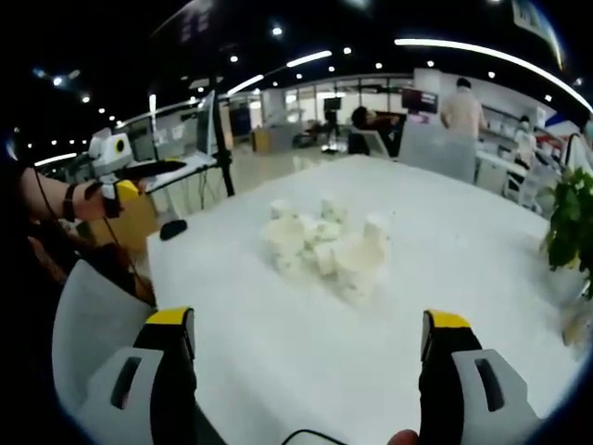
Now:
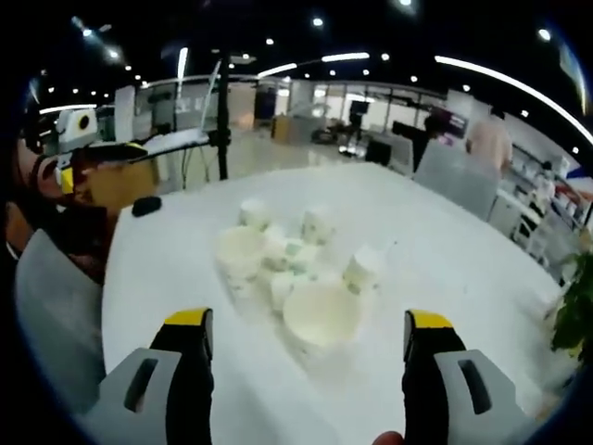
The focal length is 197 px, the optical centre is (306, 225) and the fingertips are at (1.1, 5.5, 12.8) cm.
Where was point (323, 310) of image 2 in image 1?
[359, 253]
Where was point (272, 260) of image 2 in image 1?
[307, 241]
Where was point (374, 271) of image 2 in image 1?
[384, 228]
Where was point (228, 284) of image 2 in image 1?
[278, 265]
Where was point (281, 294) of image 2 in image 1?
[325, 257]
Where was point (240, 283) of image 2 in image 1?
[290, 259]
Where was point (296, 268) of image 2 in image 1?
[328, 239]
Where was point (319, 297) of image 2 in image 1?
[354, 246]
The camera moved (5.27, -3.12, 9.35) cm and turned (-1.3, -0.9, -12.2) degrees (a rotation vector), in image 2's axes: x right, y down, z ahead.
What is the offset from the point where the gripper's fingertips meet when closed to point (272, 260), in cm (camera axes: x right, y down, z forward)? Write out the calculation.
Same point in image 1: (307, 241)
Lens distortion: small
Without the rotation = (307, 241) rotated by (1.3, 0.9, 12.2) degrees = (307, 237)
Parallax in x = 307 - 272 = 35 px
Pixels from centre = 307 - 306 = 1 px
Depth = (focal length · move right - pixels from centre · move ahead) / parallax = (197 · 5.27 - 1 · 9.35) / 35 = (1038.19 - 9.35) / 35 = 1028.84 / 35 = 29.4 cm
Right of the camera ≈ -5.1 cm
Down from the camera ≈ 5.4 cm
From the fingertips = (right, down, depth) - fingertips = (-5.1, 5.4, 29.4) - (1.1, 5.5, 12.8) = (-6.2, -0.1, 16.6) cm
Between the fingers? no
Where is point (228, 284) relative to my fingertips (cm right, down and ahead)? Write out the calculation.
Same point in image 1: (278, 265)
Lens distortion: too large to triangulate
Estimated depth ≈ 27.5 cm
Right of the camera ≈ -11.9 cm
Down from the camera ≈ 9.0 cm
From the fingertips = (right, down, depth) - fingertips = (-11.9, 9.0, 27.5) - (1.1, 5.5, 12.8) = (-13.0, 3.5, 14.7) cm
Between the fingers? no
